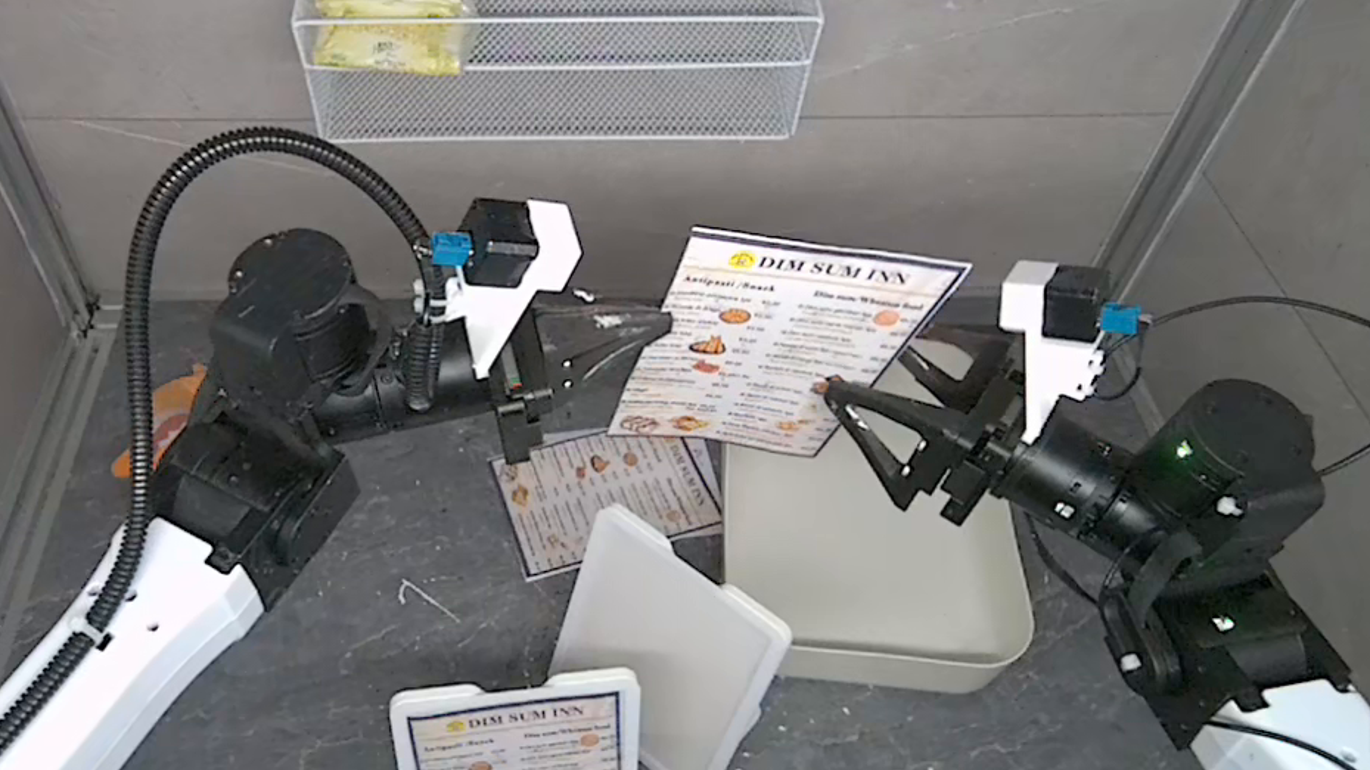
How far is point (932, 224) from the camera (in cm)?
119.3
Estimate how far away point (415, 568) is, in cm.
101.2
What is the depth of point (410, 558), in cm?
102.1
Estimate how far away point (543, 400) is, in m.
0.517
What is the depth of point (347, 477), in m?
0.525
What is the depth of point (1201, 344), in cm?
112.6
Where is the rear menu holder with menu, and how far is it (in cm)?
(707, 654), 75.2 cm
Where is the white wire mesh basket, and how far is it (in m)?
(713, 50), 0.906 m
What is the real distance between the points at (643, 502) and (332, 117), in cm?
46.9
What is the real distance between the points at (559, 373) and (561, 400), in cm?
2.9
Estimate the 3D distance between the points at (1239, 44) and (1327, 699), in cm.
74.4
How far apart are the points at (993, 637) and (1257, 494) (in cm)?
50.9
